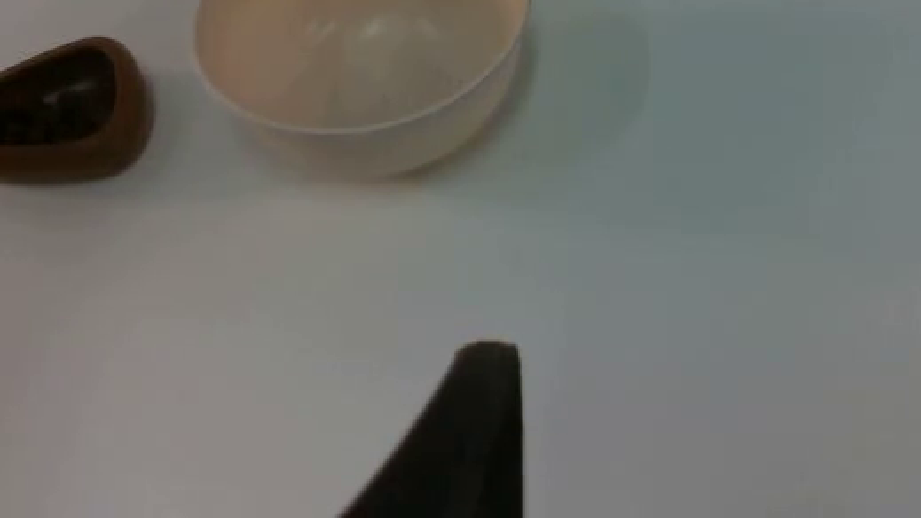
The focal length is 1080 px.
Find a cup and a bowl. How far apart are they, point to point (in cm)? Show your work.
Cup: pixel (70, 112), depth ≈ 51.4 cm
Bowl: pixel (362, 29), depth ≈ 54.3 cm
Gap across the image ≈ 13.8 cm
Depth gap = 54.3 - 51.4 = 2.9 cm
Straight-line distance = √(gap across the image² + depth gap²) = √(13.8² + 2.9²) = 14.1 cm
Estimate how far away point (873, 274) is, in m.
0.44
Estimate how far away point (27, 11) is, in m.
0.58
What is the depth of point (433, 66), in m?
0.53
